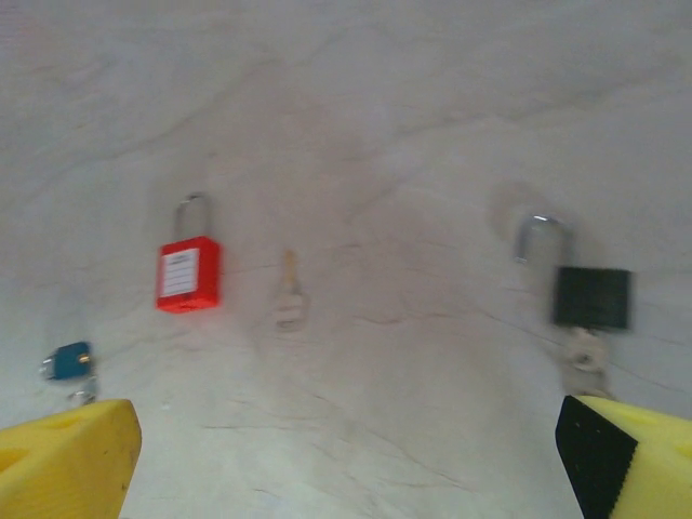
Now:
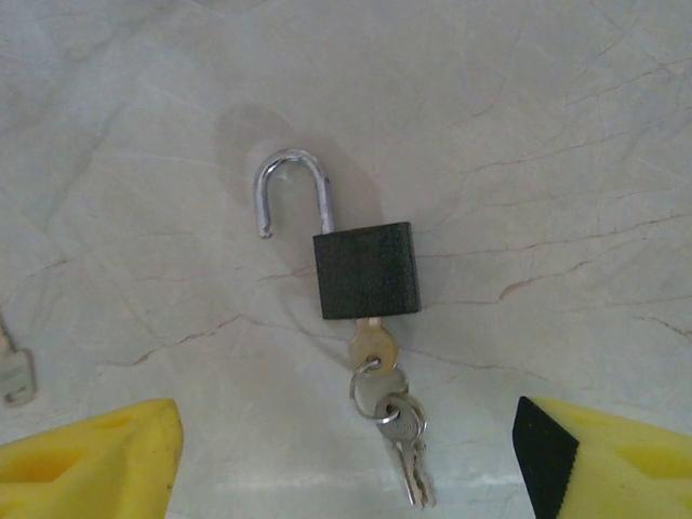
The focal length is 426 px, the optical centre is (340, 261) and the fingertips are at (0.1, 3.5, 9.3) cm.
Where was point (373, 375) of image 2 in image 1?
[580, 372]
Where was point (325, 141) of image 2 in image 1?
[575, 216]
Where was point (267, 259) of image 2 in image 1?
[511, 277]
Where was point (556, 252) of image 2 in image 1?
out of view
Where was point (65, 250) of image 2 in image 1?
[358, 238]
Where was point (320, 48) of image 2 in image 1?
[583, 161]
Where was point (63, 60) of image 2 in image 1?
[395, 129]
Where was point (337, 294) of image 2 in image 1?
[570, 305]
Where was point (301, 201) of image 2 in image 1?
[546, 246]
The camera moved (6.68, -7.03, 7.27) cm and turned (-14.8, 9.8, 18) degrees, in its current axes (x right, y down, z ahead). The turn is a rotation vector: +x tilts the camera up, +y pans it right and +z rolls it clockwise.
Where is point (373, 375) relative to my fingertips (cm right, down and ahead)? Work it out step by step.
In image 1: (580, 372)
Lens distortion: small
With the camera's turn undone = (580, 372) rotated by (14.8, -9.8, -18) degrees = (494, 196)
Disparity in y = 196 - 375 = -179 px
Pixels from centre = 196 - 261 = -65 px
Depth = (focal length * move down - pixels from centre * move ahead) / disparity = (426 * (-7.03) - (-65) * 7.27) / (-179) = (-2994.78 - (-472.55)) / (-179) = -2522.23 / (-179) = 14.1 cm
Right of the camera = (x - centre x) * depth / focal length = (373 - 340) * 14.1 / 426 = 1.1 cm
Down from the camera = (y - centre y) * depth / focal length = (375 - 261) * 14.1 / 426 = 3.8 cm
From the fingertips = (right, down, depth) - fingertips = (1.1, 3.8, 14.1) - (0.1, 3.5, 9.3) = (1.0, 0.3, 4.8) cm
Between the fingers? no
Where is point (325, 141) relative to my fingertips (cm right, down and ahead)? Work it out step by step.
In image 1: (575, 216)
Lens distortion: small
With the camera's turn undone = (575, 216) rotated by (14.8, -9.8, -18) degrees = (461, 46)
Disparity in x = 461 - 325 = 136 px
Pixels from centre = 461 - 340 = 121 px
Depth = (focal length * move right - pixels from centre * move ahead) / disparity = (426 * 6.68 - 121 * 7.27) / 136 = (2845.68 - 879.67) / 136 = 1966.01 / 136 = 14.5 cm
Right of the camera = (x - centre x) * depth / focal length = (325 - 340) * 14.5 / 426 = -0.5 cm
Down from the camera = (y - centre y) * depth / focal length = (141 - 261) * 14.5 / 426 = -4.1 cm
From the fingertips = (right, down, depth) - fingertips = (-0.5, -4.1, 14.5) - (0.1, 3.5, 9.3) = (-0.6, -7.6, 5.2) cm
Between the fingers? no
